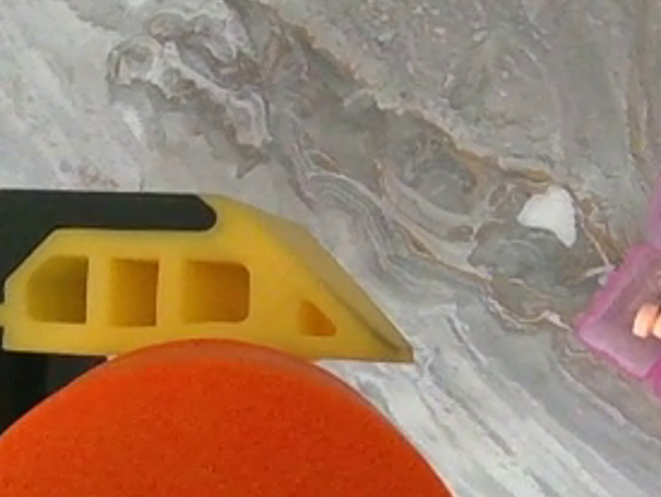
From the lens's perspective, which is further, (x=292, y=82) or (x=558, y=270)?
(x=292, y=82)

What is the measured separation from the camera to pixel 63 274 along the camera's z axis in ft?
0.476

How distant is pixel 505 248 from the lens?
356mm

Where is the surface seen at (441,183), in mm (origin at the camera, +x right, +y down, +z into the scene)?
(41, -25, 368)

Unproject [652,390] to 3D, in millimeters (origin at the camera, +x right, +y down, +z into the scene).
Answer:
(100, 45, 314)

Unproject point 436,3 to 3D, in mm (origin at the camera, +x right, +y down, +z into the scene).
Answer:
(39, -94, 371)

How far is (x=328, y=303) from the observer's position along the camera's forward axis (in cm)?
14.3

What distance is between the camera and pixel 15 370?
0.171 metres

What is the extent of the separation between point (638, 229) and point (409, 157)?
88mm

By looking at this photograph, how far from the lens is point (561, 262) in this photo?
34.6cm

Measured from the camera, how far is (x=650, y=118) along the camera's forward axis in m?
0.334

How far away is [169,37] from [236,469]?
38.5cm

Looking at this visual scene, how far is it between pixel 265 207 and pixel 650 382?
0.554 ft

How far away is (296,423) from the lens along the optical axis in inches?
2.88

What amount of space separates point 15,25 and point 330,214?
0.218 m

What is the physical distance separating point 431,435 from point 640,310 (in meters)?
0.093

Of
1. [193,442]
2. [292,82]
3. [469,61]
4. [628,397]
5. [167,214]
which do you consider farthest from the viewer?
[292,82]

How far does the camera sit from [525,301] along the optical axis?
0.352 meters

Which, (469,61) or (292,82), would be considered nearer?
(469,61)

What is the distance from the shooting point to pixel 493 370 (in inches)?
14.05

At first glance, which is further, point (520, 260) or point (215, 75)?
point (215, 75)

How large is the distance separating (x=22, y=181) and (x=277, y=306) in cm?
37.1

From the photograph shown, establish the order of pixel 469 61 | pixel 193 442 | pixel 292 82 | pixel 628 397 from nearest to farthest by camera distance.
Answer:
pixel 193 442
pixel 628 397
pixel 469 61
pixel 292 82
